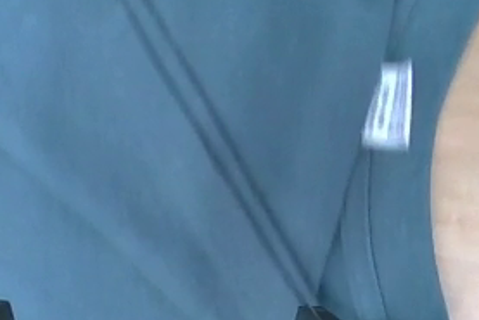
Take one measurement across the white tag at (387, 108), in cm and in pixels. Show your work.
Real size ≈ 3.0 cm
Opposite edges: (384, 150), (392, 62)
Size in the image = √((392 - 384)² + (150 - 62)²) = 88 px
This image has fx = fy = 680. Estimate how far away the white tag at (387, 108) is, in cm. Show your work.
Depth = focal length × real size / size in the image = 680 × 3.0 / 88 = 23.2 cm
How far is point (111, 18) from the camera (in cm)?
26.4
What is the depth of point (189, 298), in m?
0.27
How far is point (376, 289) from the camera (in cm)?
24.8
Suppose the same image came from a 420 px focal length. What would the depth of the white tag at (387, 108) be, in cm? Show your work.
Depth = focal length × real size / size in the image = 420 × 3.0 / 88 = 14.3 cm
